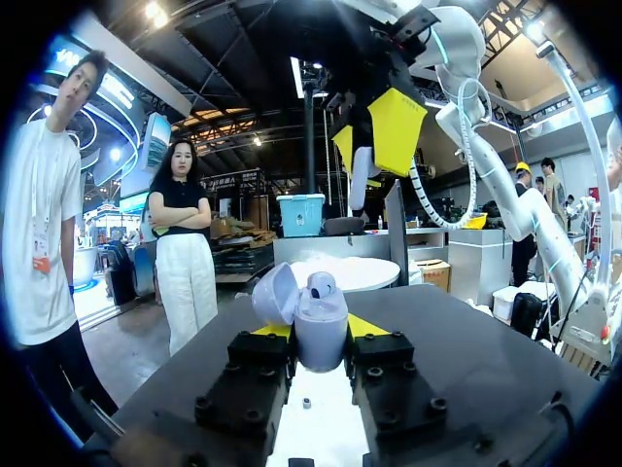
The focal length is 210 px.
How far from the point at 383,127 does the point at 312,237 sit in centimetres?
130.5

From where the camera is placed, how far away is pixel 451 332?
319mm

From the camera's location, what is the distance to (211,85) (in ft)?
10.437

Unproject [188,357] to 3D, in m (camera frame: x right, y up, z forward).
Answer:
(-0.242, -0.218, 0.268)

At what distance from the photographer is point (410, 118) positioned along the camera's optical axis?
0.083 meters

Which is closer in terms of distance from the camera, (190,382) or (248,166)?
(190,382)

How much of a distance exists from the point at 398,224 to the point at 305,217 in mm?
681

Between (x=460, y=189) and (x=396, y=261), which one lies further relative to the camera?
(x=460, y=189)

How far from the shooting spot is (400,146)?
88 mm

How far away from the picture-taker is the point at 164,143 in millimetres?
2408

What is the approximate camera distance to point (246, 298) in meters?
0.617

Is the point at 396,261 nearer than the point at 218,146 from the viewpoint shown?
Yes

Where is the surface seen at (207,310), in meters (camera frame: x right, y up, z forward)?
(-0.626, -0.403, 0.960)

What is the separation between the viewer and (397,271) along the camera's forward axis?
3.134 ft

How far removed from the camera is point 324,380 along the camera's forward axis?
23.6cm

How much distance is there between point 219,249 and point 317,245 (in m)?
2.159

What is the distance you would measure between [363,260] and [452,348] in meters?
1.039
